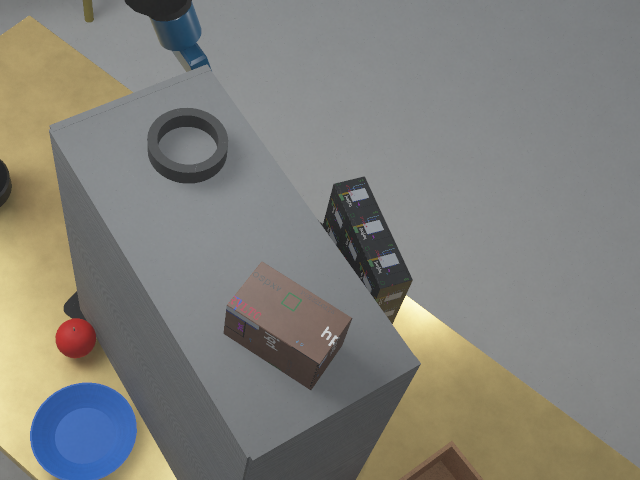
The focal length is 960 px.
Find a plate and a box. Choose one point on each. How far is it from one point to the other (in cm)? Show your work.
Plate: pixel (83, 432), depth: about 153.0 cm
Box: pixel (286, 325), depth: about 103.3 cm
Difference across the image: about 40.3 cm
Depth difference = 153.0 - 103.3 = 49.7 cm
Total distance = sqrt(difference across the image^2 + depth difference^2) = sqrt(40.3^2 + 49.7^2) = 64.0 cm
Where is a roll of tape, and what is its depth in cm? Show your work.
Position in the image: (193, 121)
Edge pixels: (147, 146), (227, 146)
Span in pixels = 227 - 147 = 80 px
True span: about 9.9 cm
Depth = focal length * true span / span in pixels = 960 * 9.9 / 80 = 118.8 cm
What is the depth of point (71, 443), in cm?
151.8
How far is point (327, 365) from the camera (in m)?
1.086
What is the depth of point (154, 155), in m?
1.182
